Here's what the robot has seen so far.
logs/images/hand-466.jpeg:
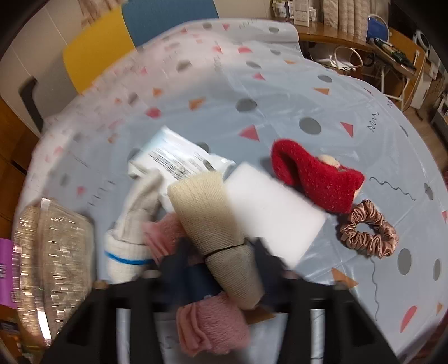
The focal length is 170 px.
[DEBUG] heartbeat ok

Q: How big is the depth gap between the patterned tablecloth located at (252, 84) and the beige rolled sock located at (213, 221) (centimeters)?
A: 11.8 centimeters
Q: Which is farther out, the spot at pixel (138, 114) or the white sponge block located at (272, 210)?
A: the spot at pixel (138, 114)
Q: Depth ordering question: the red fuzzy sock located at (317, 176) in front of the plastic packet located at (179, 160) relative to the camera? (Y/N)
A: Y
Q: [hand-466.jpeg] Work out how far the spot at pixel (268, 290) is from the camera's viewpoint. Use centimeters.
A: 7.2 centimeters
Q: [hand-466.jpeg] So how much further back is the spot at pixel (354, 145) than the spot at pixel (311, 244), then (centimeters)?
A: 2.9 centimeters
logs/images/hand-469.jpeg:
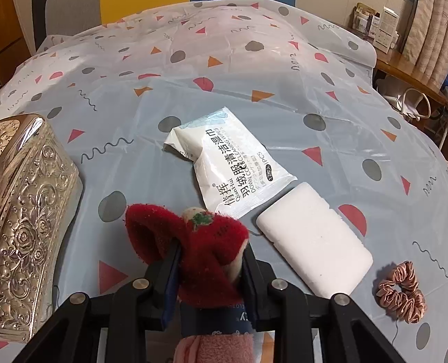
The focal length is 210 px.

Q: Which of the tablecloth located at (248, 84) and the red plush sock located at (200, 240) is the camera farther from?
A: the tablecloth
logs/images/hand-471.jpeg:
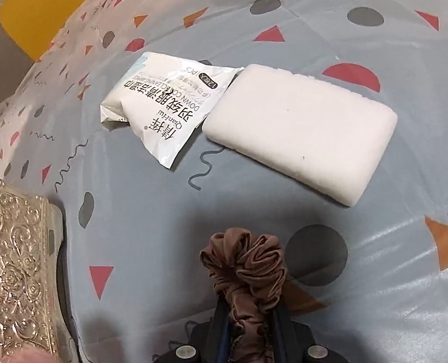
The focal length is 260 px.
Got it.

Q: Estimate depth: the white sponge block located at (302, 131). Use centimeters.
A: 12.3 centimeters
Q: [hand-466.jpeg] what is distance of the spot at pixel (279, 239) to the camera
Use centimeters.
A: 13.3 centimeters
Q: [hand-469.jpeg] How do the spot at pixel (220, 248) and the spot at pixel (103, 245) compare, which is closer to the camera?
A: the spot at pixel (220, 248)
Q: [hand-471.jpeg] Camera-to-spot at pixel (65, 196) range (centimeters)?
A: 23.2 centimeters
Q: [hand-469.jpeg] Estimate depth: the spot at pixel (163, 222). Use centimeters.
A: 10.3 centimeters
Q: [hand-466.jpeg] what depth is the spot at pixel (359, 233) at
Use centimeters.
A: 11.3 centimeters
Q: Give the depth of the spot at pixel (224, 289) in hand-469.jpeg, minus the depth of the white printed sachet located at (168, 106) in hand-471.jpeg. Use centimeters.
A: -8.2 centimeters
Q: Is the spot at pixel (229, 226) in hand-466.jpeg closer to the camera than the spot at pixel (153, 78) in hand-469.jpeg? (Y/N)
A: Y
